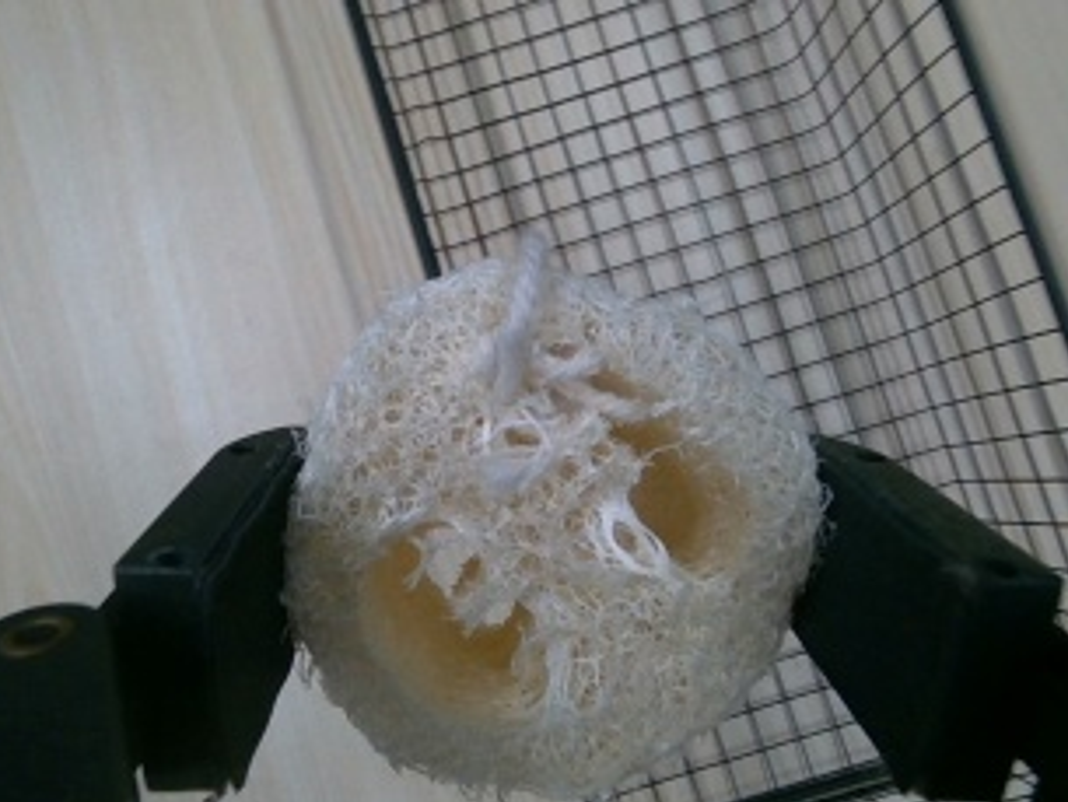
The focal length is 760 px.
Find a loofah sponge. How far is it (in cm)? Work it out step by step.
Pixel: (555, 523)
Edges: (437, 775), (648, 301)
Apparent size = √((648 - 437)² + (775 - 301)²) = 519 px
Real size ≈ 5.3 cm
Depth = focal length · real size / apparent size = 760 · 5.3 / 519 = 7.8 cm
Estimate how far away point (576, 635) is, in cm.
7.3
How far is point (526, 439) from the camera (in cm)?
7.5
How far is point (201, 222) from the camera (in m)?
0.28
